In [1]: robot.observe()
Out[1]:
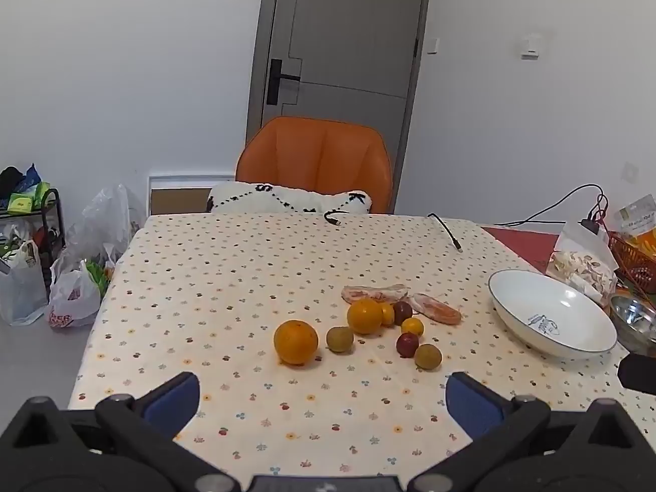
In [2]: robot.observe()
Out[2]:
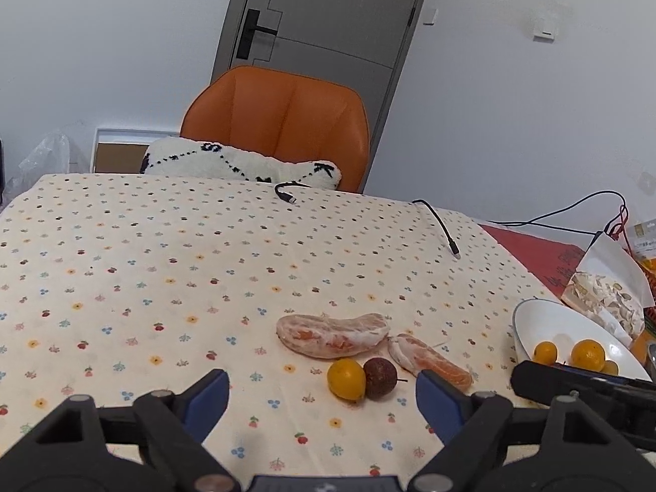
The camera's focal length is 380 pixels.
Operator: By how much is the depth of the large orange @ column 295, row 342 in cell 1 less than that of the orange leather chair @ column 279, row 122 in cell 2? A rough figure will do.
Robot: 0.57 meters
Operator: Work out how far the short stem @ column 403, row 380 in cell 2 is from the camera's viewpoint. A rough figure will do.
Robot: 0.26 meters
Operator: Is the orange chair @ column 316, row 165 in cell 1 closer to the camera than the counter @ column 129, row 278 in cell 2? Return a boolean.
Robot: False
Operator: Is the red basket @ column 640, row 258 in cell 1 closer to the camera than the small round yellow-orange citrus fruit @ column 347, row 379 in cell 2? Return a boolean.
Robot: False
